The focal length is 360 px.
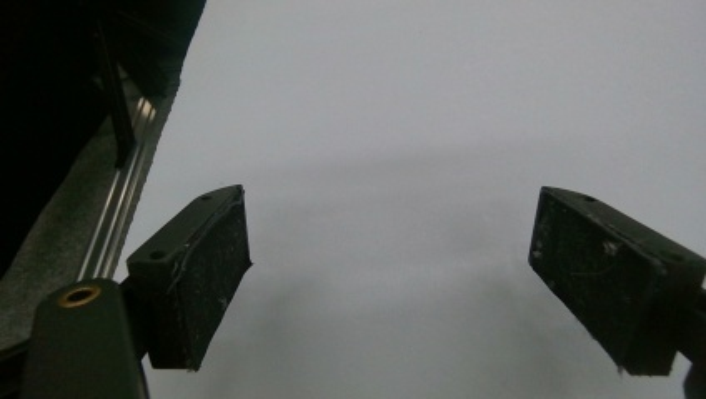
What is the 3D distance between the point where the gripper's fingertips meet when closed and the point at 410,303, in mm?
46

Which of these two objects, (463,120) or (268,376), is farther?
(463,120)

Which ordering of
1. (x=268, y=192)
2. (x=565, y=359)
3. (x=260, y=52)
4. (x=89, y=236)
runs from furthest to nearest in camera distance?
(x=89, y=236)
(x=260, y=52)
(x=268, y=192)
(x=565, y=359)

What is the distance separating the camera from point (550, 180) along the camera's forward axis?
0.551ft

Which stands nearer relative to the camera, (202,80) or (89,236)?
(202,80)

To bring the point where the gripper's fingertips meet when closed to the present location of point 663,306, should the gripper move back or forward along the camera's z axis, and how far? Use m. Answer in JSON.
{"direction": "back", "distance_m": 0.045}

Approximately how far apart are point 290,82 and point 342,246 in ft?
0.391

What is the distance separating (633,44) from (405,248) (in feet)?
0.617

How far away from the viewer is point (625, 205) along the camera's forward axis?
0.156 metres

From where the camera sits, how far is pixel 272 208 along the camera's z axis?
0.175 metres

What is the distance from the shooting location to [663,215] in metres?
0.152

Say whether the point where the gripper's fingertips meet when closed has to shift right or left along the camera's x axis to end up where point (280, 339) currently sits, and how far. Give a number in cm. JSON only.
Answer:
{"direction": "left", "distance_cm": 3.8}

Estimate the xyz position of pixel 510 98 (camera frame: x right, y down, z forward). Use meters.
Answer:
(0.086, -0.055, 0.197)

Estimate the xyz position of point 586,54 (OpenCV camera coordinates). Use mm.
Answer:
(136, -85, 209)

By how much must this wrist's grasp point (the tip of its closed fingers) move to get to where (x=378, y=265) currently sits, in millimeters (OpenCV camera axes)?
(1, 20, 39)

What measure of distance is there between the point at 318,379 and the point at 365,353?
0.019m

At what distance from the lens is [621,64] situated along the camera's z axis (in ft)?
0.663

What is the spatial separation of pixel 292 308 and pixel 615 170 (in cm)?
15.8

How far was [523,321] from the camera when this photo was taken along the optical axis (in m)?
0.134

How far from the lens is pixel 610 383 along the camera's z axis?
0.121 meters

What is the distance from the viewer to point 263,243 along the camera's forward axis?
16.5 cm

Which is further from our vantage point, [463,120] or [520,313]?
[463,120]

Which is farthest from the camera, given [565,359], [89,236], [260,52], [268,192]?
[89,236]

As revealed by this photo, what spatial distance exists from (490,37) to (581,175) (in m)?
0.110

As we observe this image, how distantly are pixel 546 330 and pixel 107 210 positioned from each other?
59.0 centimetres

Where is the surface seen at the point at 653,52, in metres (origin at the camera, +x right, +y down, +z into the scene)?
(0.171, -0.084, 0.204)

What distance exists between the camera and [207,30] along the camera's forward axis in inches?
10.57
